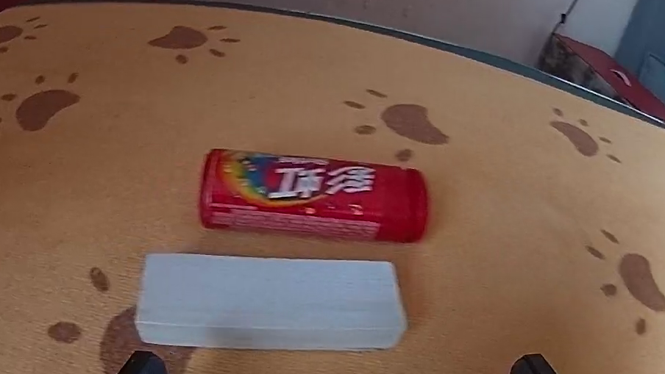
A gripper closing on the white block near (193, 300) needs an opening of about 3.1 cm.
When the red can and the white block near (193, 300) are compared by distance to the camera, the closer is the white block.
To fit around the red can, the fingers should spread 3.0 cm.
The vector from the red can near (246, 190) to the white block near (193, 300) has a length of 4.6 cm.
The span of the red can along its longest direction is 8.9 cm.
